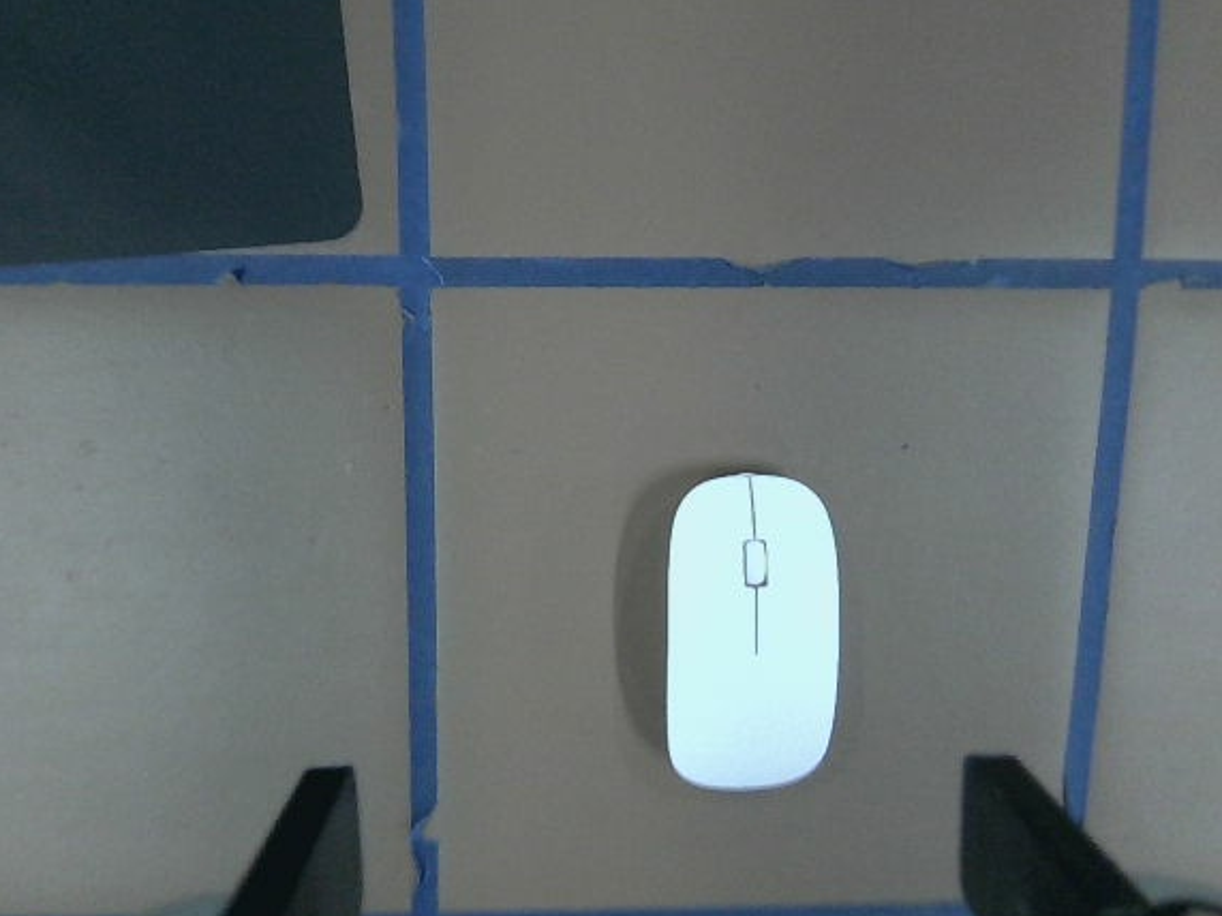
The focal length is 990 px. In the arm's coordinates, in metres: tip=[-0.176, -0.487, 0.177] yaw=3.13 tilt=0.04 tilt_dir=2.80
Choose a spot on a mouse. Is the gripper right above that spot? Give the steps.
Mouse: at (750, 628)
Spot straight below the gripper: (597, 532)
Gap right in the picture ≈ 0.048 m
Gap up in the picture ≈ -0.028 m
Picture right, in the arm's axes = (cos(yaw), sin(yaw)) = (cos(3.13), sin(3.13)) = (-1.000, 0.012)
Picture up, in the arm's axes = (-sin(yaw), cos(yaw)) = (-0.012, -1.000)
Move = gap right · picture right + gap up · picture up = 0.048 · (-1.000, 0.012) + (-0.028) · (-0.012, -1.000) = (-0.048, 0.029) m
Target = tip + move = (-0.176, -0.487) + (-0.048, 0.029) = (-0.224, -0.458) m
Length of the move = √((-0.048)² + 0.029²) = 0.056 m
Lined up (within 0.02 m)? 0.056 ≥ 0.02, so no
